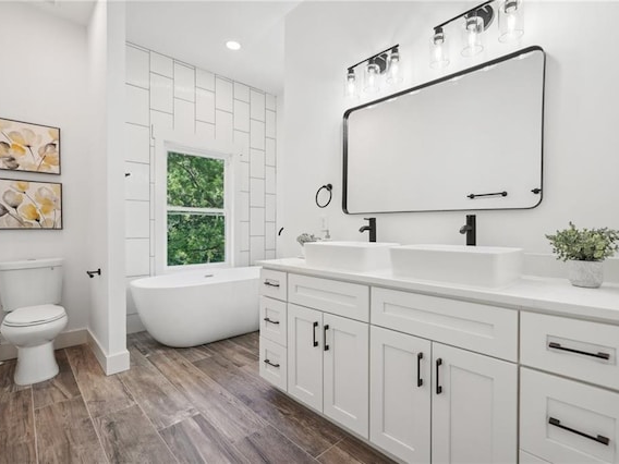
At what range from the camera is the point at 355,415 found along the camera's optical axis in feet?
5.12

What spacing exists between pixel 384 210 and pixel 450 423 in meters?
1.21

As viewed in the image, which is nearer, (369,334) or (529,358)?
(529,358)

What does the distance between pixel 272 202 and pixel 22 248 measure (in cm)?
263

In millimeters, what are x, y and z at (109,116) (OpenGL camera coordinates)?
(-1456, 846, -2393)

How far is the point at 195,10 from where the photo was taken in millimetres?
2769

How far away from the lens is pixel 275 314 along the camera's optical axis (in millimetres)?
2039

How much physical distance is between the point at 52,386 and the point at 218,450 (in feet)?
4.78

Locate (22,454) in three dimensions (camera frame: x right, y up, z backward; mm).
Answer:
(-1368, -1063, -1573)

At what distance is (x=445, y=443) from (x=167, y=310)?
2.29 m

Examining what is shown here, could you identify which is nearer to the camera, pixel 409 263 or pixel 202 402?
pixel 409 263

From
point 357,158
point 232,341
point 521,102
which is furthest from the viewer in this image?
point 232,341

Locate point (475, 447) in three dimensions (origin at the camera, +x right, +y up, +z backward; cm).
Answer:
(60, -78, -116)

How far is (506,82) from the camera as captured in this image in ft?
5.11

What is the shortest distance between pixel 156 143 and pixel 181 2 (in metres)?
1.34

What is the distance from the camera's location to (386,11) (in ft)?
6.73

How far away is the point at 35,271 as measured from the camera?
2.65m

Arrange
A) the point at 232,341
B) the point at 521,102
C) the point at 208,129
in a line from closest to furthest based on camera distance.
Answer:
the point at 521,102, the point at 232,341, the point at 208,129

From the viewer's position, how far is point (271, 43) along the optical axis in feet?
10.7

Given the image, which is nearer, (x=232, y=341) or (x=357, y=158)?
(x=357, y=158)

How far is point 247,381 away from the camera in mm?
2291

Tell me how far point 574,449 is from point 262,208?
12.6ft

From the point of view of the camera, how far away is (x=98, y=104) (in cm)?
261
